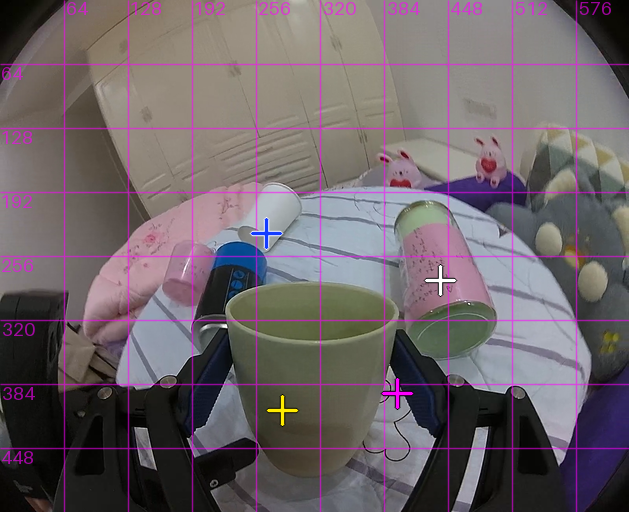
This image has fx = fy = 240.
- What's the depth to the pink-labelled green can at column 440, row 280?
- Roughly 13.9 cm from the viewpoint.
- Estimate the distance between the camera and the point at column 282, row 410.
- About 8.1 cm from the camera.
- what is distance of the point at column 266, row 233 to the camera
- Around 31.2 cm.
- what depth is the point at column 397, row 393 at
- I'd estimate 14.9 cm.
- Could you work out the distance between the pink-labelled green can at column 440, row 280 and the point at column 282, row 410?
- It's about 11.9 cm.
